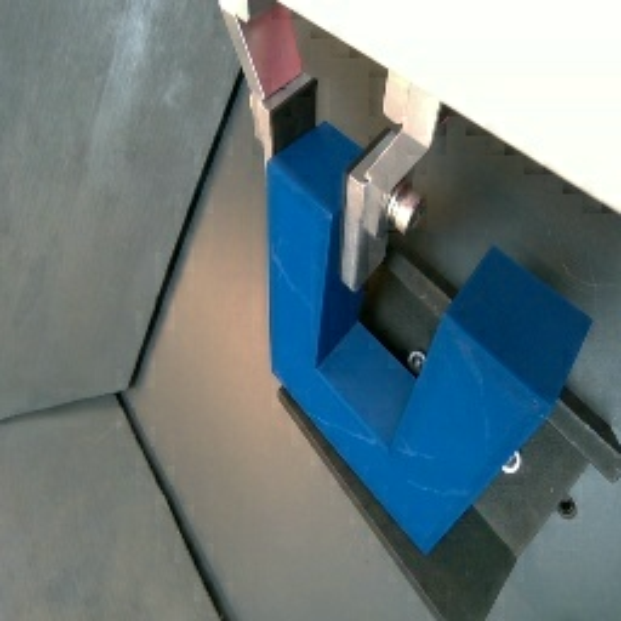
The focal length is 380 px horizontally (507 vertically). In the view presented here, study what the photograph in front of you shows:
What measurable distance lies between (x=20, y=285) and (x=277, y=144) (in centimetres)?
28.4

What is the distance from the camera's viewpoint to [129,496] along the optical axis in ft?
1.02

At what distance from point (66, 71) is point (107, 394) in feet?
0.65

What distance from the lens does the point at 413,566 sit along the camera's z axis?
6.42 inches

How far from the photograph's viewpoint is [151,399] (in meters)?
0.33

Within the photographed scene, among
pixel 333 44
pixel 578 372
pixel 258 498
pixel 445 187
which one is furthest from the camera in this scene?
pixel 258 498

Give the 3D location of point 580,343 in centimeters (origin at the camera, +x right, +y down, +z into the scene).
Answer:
(7.4, 0.7, 9.9)

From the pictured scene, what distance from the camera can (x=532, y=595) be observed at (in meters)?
0.17

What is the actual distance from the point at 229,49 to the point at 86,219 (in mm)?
148

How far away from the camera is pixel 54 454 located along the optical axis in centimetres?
32.9

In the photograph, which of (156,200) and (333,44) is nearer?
(333,44)

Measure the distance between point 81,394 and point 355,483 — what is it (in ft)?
0.90

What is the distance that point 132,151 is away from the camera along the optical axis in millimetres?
281

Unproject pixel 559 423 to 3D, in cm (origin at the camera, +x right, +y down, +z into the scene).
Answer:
(8.5, 2.8, 12.4)

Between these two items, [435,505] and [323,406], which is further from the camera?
[323,406]

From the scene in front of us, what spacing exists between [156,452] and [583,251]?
0.32 metres

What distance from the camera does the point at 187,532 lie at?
11.84 inches

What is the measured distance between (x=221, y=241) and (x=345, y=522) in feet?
0.56

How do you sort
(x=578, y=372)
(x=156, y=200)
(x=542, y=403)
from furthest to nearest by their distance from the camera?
(x=156, y=200), (x=578, y=372), (x=542, y=403)

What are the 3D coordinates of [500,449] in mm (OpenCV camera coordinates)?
(56, 30, 106)

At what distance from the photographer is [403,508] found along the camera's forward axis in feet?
0.53

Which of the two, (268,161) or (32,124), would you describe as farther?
(32,124)

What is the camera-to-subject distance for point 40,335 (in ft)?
1.05
